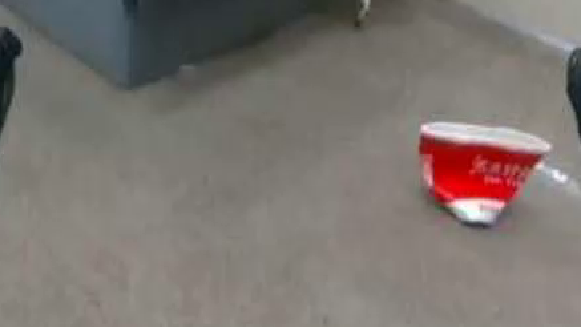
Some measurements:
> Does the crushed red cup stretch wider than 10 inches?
No
